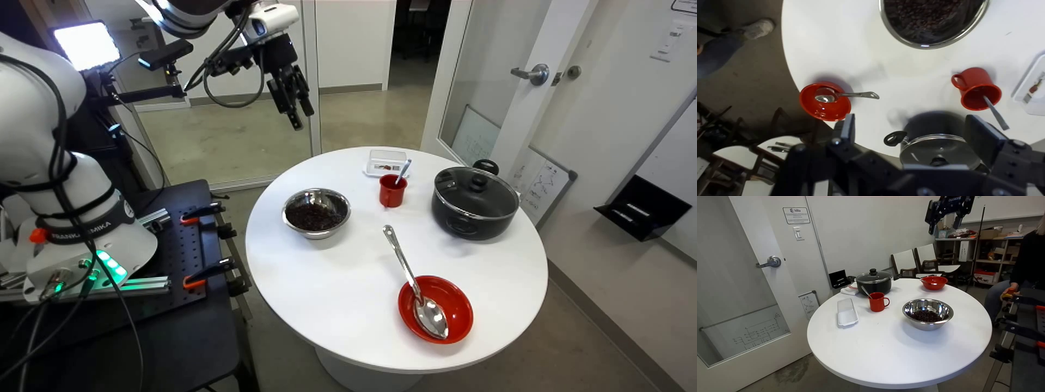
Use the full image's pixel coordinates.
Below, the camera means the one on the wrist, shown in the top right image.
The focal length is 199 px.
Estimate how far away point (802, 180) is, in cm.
8.3
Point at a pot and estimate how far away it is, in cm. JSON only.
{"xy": [934, 125], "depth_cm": 58.7}
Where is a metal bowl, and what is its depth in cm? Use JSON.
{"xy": [925, 46], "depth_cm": 43.9}
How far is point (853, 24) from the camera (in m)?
0.49
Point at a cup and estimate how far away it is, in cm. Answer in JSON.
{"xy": [977, 78], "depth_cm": 47.6}
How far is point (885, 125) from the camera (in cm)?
75.2
